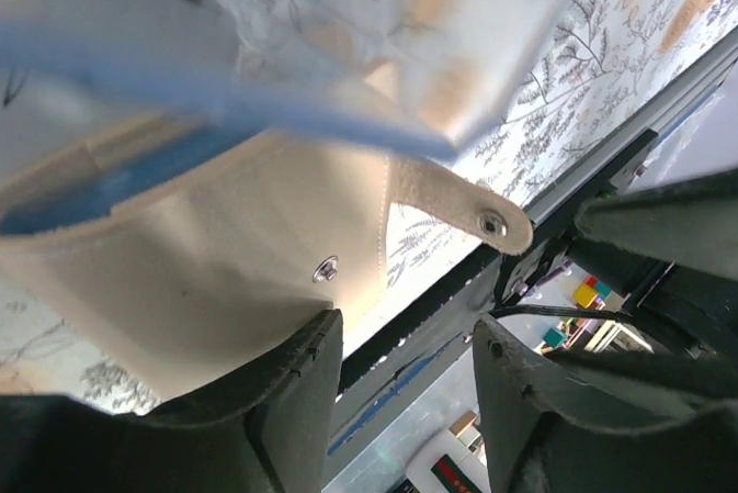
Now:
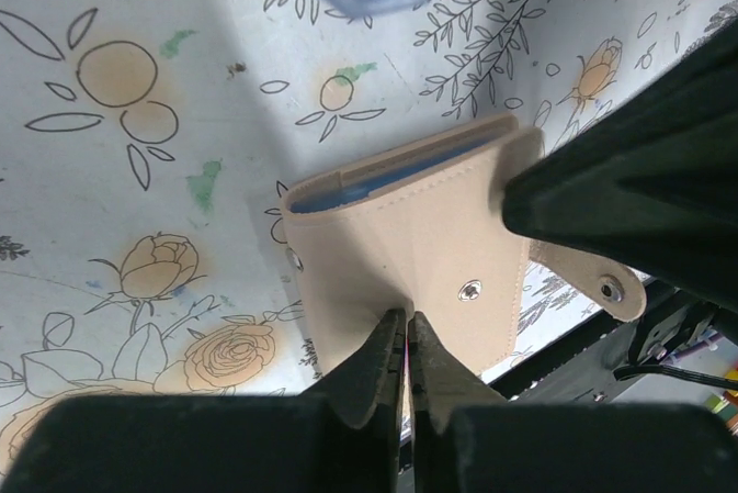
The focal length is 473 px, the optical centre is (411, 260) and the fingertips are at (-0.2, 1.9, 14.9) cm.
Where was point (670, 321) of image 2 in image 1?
[531, 257]
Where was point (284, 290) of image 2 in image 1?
[18, 321]
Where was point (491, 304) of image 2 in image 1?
[352, 275]
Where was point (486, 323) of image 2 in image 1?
[348, 293]
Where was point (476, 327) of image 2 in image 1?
[339, 298]
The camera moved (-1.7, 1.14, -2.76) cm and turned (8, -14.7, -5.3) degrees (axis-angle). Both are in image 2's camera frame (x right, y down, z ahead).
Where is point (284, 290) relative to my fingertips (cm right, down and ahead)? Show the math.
In image 1: (18, 321)
Lens distortion: small
Without the rotation = (18, 321) rotated by (-8, 14.7, 5.3) degrees = (179, 348)
Disparity in x = 179 − 284 = -105 px
Pixels from centre = 179 − 411 = -232 px
Depth = (focal length × move right − pixels from centre × move ahead) ÷ disparity = (473 × (-1.7) − (-232) × (-2.76)) ÷ (-105) = (-804.1 − 640.32) ÷ (-105) = -1444.42 ÷ (-105) = 13.8 cm
Right of the camera = (x − centre x) × depth ÷ focal length = (284 − 411) × 13.8 ÷ 473 = -3.7 cm
Down from the camera = (y − centre y) × depth ÷ focal length = (290 − 260) × 13.8 ÷ 473 = 0.9 cm
Offset = (right, down, depth) − fingertips = (-3.7, 0.9, 13.8) − (-0.2, 1.9, 14.9) = (-3.5, -1.0, -1.1) cm
Between the fingers? maybe
